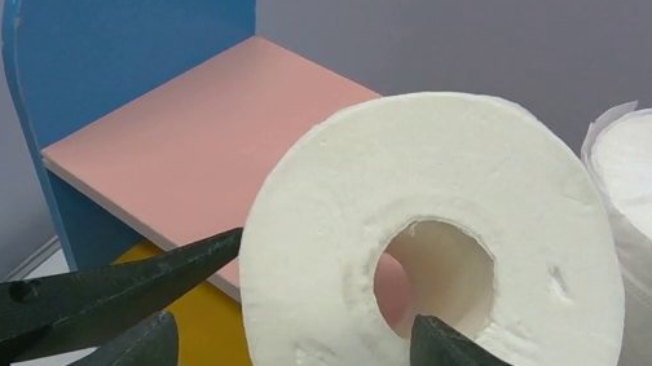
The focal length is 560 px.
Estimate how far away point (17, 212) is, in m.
0.761
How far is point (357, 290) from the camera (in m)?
0.154
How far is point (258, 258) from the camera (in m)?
0.155
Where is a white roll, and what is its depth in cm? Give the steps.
Position in the image: (439, 171)
Opposite edges: (254, 363), (597, 191)
Span in the image = sqrt((597 - 254)^2 + (363 - 191)^2) = 384 px
True span ≈ 10.6 cm
Depth = focal length * true span / span in the image = 560 * 10.6 / 384 = 15.5 cm
